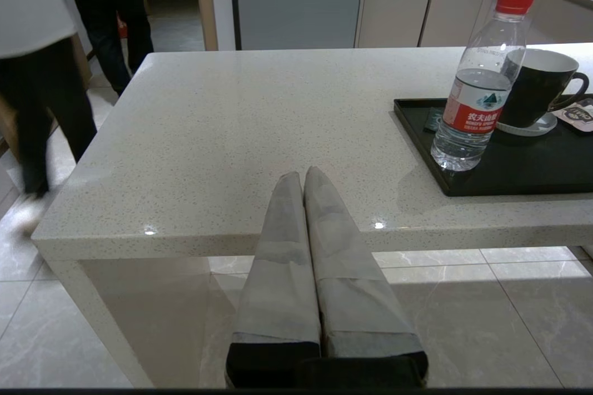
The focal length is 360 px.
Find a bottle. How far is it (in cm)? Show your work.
Location: (474, 100)
Endpoints: (455, 72), (510, 93)
Size in the image = √((510 − 455)² + (93 − 72)²) = 59 px
Real size ≈ 6.6 cm
Depth = focal length × real size / size in the image = 360 × 6.6 / 59 = 40.3 cm
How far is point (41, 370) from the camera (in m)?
1.241
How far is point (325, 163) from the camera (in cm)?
52.8
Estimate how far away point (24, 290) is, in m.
1.467
